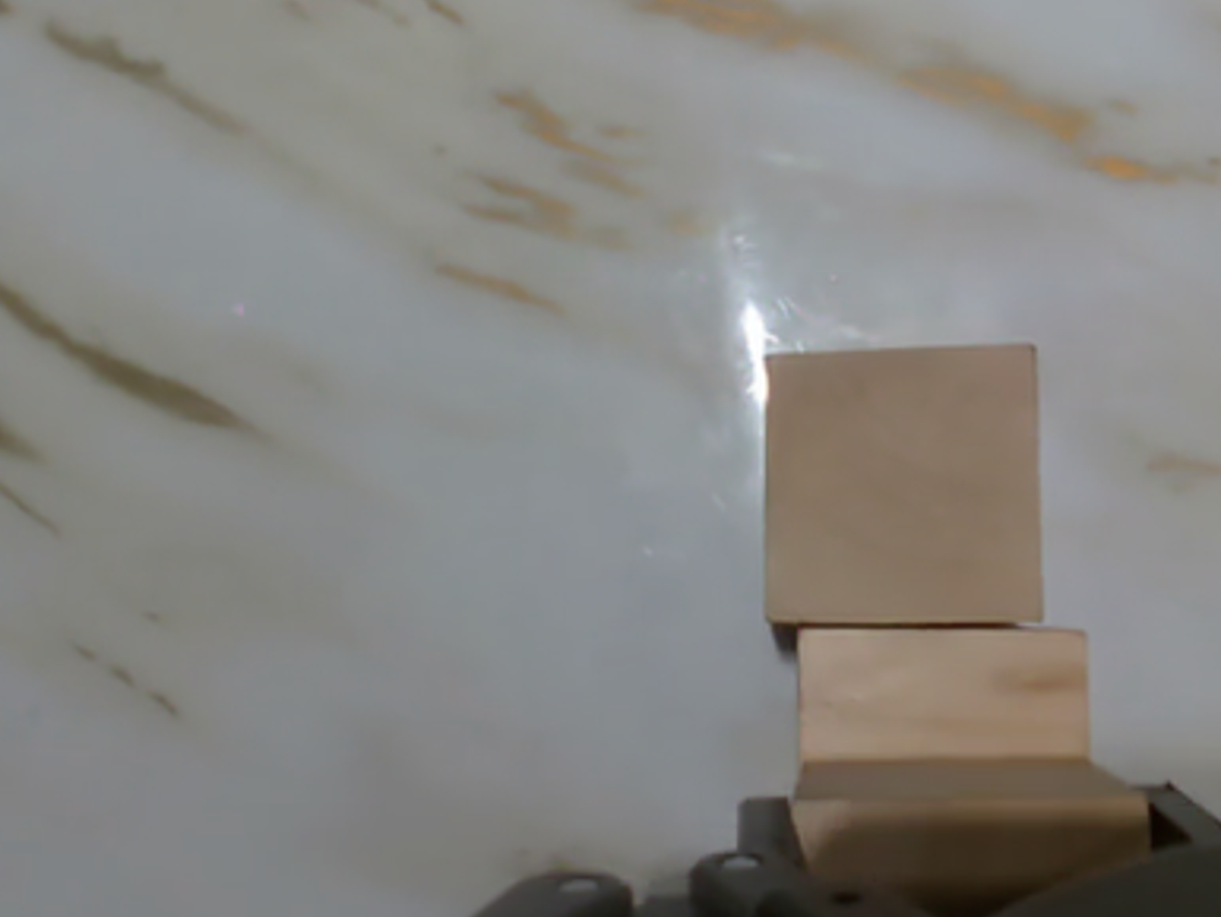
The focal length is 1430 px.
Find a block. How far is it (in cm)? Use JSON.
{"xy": [906, 507], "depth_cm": 24.8}
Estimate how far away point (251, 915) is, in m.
0.301
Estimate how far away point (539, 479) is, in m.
0.304
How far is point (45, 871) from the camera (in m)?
0.305
